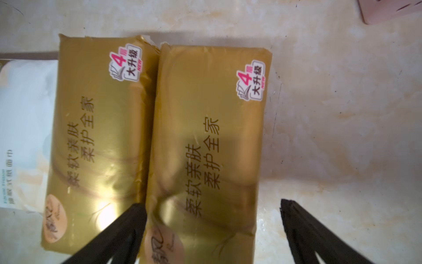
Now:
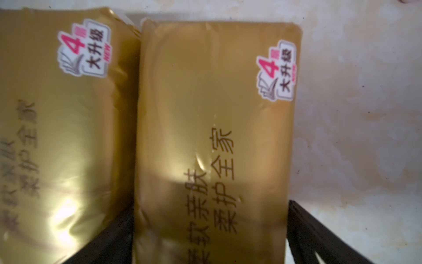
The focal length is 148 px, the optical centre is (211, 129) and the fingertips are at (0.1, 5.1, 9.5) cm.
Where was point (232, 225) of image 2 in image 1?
[216, 183]
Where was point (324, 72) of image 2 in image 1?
[303, 79]
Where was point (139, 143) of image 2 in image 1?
[157, 127]
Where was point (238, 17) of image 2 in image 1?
[233, 36]
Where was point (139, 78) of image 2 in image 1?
[157, 82]
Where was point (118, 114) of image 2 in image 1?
[144, 106]
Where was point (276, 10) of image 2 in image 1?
[264, 30]
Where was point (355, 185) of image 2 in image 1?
[330, 174]
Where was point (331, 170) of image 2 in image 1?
[309, 161]
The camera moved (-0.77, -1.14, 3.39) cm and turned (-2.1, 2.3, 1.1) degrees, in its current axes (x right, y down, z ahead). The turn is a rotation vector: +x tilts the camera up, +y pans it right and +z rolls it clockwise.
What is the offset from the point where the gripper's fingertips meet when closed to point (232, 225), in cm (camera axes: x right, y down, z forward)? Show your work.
In image 1: (216, 183)
Lens distortion: small
With the camera's turn undone = (216, 183) rotated by (2.1, -2.3, -1.1) degrees = (211, 177)
Shift in y = 177 - 225 = -48 px
Pixels from centre = 177 - 129 = 48 px
Depth = (focal length · move down - pixels from centre · move ahead) / shift = (148 · (-1.14) - 48 · 3.39) / (-48) = (-168.72 - 162.72) / (-48) = -331.44 / (-48) = 6.9 cm
Right of the camera ≈ 0.9 cm
Down from the camera ≈ 4.2 cm
Offset = (right, down, depth) - fingertips = (0.9, 4.2, 6.9) - (0.1, 5.1, 9.5) = (0.8, -0.9, -2.6) cm
Between the fingers? no
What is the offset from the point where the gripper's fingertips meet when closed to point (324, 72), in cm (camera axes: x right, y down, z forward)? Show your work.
In image 1: (303, 79)
Lens distortion: small
With the camera's turn undone = (303, 79) rotated by (2.1, -2.3, -1.1) degrees = (295, 72)
Shift in x = 295 - 324 = -29 px
Pixels from centre = 295 - 211 = 84 px
Depth = (focal length · move right - pixels from centre · move ahead) / shift = (148 · (-0.77) - 84 · 3.39) / (-29) = (-113.96 - 284.76) / (-29) = -398.72 / (-29) = 13.7 cm
Right of the camera ≈ 10.4 cm
Down from the camera ≈ -5.0 cm
Offset = (right, down, depth) - fingertips = (10.4, -5.0, 13.7) - (0.1, 5.1, 9.5) = (10.3, -10.1, 4.2) cm
Between the fingers? no
